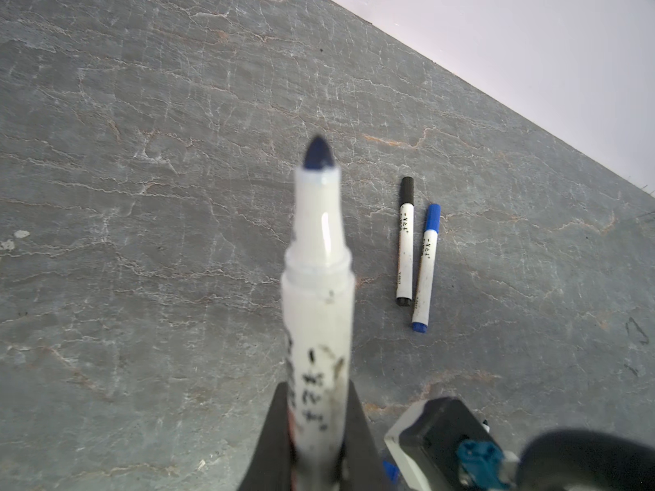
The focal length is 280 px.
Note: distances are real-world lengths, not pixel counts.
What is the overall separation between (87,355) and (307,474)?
0.190 m

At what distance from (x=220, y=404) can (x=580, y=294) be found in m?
0.471

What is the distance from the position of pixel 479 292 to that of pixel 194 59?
38.5cm

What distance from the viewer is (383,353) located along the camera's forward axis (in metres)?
0.258

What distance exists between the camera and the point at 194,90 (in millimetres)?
258

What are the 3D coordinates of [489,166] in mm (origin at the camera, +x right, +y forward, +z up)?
(228, 409, 105)

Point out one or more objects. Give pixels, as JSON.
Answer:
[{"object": "uncapped pen", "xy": [318, 272]}]

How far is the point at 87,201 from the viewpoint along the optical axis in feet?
0.642

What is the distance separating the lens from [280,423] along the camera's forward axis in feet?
0.215

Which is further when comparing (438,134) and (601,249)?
(601,249)

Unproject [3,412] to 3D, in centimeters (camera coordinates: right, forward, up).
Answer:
(-18.9, 14.9, -9.1)

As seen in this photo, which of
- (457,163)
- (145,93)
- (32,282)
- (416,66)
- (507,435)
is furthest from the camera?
(416,66)

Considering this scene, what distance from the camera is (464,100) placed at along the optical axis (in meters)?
0.436

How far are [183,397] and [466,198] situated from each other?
367mm

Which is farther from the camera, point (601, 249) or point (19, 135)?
point (601, 249)

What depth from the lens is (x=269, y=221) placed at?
251mm

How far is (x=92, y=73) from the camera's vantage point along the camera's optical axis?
0.223m

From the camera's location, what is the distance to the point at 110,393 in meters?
0.171
